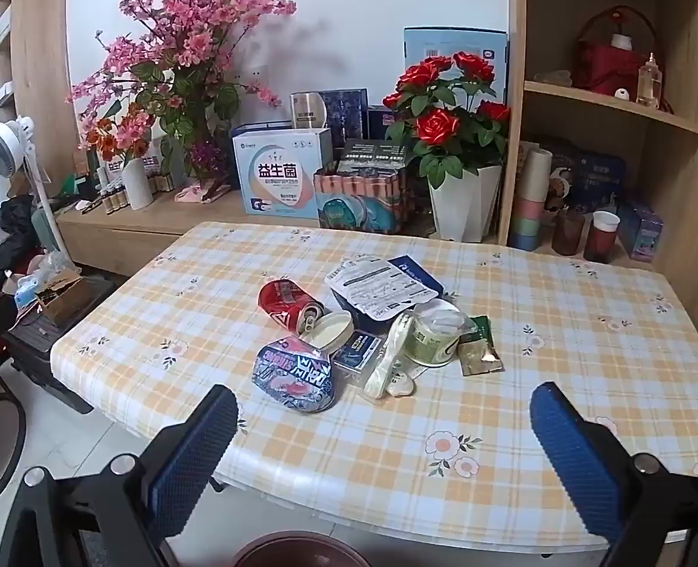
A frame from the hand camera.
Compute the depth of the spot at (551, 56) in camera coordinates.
28.0 inches
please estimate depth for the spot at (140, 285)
28.4 inches
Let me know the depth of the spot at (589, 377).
16.6 inches
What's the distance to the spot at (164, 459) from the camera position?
2.9 inches
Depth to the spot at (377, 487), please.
13.6 inches
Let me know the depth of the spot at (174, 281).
28.3 inches
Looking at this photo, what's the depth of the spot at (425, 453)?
14.7 inches
